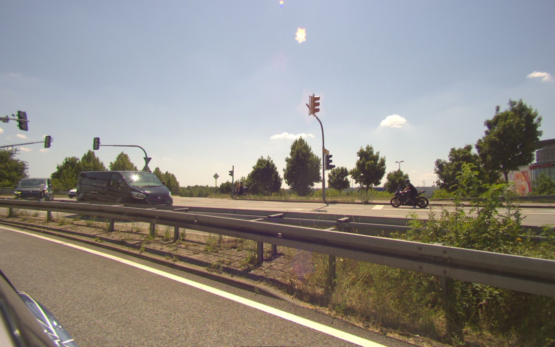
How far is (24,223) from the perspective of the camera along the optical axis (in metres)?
9.90

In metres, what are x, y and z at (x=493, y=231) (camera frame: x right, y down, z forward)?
(6.05, 1.58, 7.91)

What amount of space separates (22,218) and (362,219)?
495 inches

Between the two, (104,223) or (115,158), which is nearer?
(104,223)

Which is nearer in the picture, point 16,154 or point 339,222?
point 339,222

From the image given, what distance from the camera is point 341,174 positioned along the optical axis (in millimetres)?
53931

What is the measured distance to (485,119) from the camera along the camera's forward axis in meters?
24.2

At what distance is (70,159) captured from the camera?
5035cm

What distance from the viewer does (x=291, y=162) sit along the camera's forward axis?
3957 centimetres

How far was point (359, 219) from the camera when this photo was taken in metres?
11.1

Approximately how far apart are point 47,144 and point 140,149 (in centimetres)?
1196

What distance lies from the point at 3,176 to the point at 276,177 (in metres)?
49.4

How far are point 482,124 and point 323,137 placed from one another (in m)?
13.9

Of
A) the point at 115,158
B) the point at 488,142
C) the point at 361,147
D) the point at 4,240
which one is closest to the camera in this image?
the point at 4,240

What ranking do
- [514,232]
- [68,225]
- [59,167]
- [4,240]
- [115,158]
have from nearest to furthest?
[4,240]
[514,232]
[68,225]
[59,167]
[115,158]

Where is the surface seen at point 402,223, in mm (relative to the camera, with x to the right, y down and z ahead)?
(4364, 1659, 9709)

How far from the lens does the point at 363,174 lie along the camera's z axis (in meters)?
39.1

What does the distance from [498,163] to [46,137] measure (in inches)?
1780

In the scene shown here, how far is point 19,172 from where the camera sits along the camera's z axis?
41.2 metres

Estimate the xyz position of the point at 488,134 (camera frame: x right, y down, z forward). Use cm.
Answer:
(1829, -315, 2452)

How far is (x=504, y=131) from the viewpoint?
72.3 ft

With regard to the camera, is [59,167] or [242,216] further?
[59,167]

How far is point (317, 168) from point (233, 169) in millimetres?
13015
